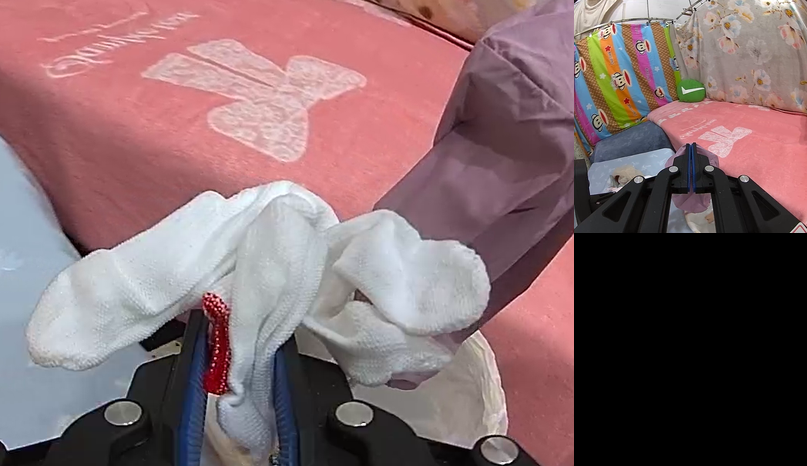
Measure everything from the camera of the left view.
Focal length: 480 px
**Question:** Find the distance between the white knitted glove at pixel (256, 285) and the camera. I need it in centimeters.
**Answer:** 11.0 centimeters

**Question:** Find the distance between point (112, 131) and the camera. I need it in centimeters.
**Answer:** 46.6 centimeters

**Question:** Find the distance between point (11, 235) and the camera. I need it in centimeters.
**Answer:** 36.0 centimeters

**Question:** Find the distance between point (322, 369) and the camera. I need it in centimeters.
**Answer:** 9.5 centimeters

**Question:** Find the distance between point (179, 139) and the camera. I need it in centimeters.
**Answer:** 45.2 centimeters

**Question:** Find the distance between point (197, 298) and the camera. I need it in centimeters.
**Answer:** 11.2 centimeters

